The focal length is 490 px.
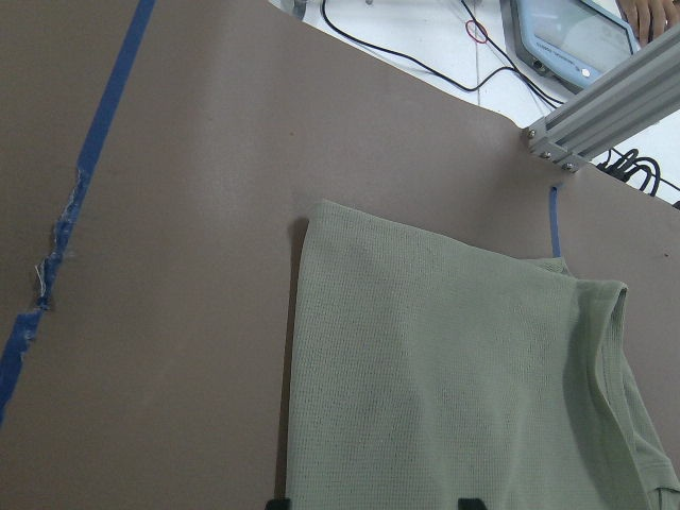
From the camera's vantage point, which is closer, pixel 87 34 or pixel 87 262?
pixel 87 262

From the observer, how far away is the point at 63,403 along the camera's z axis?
0.806 feet

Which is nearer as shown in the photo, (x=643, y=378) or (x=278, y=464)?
(x=278, y=464)

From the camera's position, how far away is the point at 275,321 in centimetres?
31.4

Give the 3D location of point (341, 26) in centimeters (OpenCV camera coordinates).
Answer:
(0.2, -28.2, 60.1)

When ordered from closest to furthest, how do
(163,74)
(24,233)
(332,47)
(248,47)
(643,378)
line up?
(24,233)
(163,74)
(248,47)
(332,47)
(643,378)

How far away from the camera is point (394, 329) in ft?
1.145

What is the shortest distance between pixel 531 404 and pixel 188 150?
316mm

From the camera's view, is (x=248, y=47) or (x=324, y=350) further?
(x=248, y=47)

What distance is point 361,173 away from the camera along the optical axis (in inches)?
15.38

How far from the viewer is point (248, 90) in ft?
1.198

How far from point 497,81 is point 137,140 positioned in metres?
0.570

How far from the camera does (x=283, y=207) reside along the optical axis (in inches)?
13.61

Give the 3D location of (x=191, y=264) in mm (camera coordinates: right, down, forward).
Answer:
(-90, 4, 301)

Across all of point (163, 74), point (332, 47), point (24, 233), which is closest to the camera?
point (24, 233)

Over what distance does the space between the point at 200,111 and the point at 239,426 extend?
0.210 meters

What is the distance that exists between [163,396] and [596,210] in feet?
1.533

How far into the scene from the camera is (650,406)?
0.454m

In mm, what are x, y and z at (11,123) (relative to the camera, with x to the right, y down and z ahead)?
(-187, -76, 280)

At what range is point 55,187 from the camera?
10.99 inches

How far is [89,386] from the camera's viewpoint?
0.254m

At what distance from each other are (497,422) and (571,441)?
77mm

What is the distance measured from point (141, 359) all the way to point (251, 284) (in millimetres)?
79
